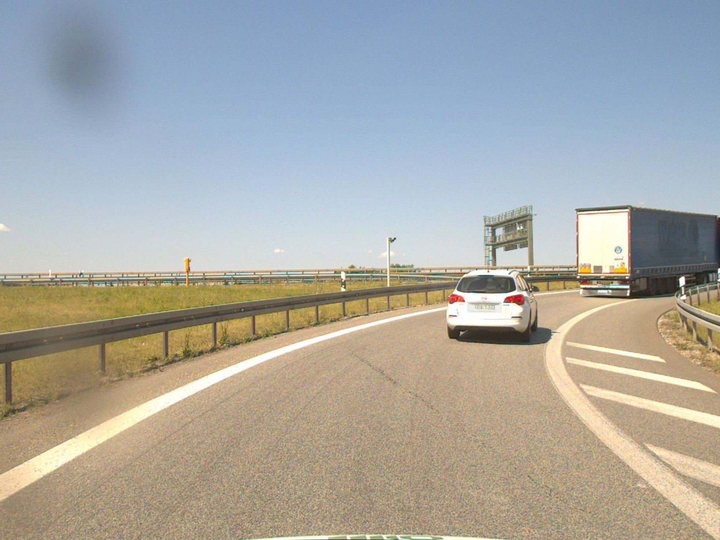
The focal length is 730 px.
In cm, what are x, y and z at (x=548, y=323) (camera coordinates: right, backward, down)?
(525, -2031, 141)

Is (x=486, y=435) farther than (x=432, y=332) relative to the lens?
No

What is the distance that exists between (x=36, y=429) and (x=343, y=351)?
23.5 feet

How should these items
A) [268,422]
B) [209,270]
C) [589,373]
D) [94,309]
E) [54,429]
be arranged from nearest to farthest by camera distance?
[54,429]
[268,422]
[589,373]
[94,309]
[209,270]

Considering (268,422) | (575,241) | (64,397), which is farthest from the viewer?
(575,241)

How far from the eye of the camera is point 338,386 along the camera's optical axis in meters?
9.36

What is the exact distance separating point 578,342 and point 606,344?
0.60 meters

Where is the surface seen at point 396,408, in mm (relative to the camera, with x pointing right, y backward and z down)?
(390, -7842, 1425)

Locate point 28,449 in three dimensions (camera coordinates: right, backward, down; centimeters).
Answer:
(-269, -586, 139)

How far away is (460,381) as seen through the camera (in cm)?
1001

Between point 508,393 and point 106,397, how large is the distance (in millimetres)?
4819

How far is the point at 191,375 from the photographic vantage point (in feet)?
32.5

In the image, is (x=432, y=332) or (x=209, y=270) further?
(x=209, y=270)

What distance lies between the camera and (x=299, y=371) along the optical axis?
10.6 metres

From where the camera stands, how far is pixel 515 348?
561 inches

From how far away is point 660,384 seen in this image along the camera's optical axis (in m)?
10.1

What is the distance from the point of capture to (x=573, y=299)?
31477 mm

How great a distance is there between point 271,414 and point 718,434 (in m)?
4.42

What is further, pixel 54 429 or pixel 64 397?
pixel 64 397

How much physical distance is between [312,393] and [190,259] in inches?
1697

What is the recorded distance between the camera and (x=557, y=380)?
33.9 ft

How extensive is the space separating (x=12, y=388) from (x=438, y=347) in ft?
26.5

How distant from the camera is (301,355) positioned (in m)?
12.3
